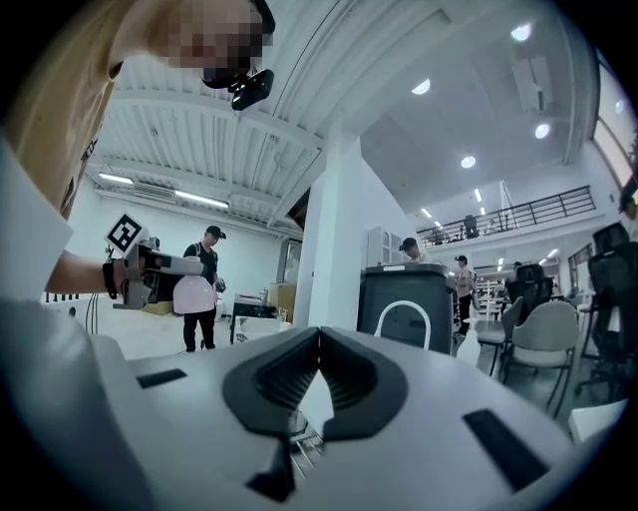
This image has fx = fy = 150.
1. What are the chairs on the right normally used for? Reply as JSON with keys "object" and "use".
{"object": "chair", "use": "sitting on"}
2. What's the distance from my viewpoint to the point at <260, 283>? Answer in feet. Answer in a sentence.
Relative to the camera, the point at <260, 283> sits at a depth of 11.9 ft.
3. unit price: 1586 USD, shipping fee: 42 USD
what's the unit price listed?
The unit price is 1586 USD.
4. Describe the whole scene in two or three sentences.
A fisheye view looks out over a pair of black gripper fingers into a bright, white-walled indoor space with a high ceiling. Someone in a tan top leans in at the upper left, and a few people in dark caps stand further back. There's a big dark bin-like container near the middle, seating on the right and a railed upper level behind.
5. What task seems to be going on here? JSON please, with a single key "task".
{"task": "a person operating hand-held gripper devices, possibly to record manipulation data; nothing is clearly being grasped"}
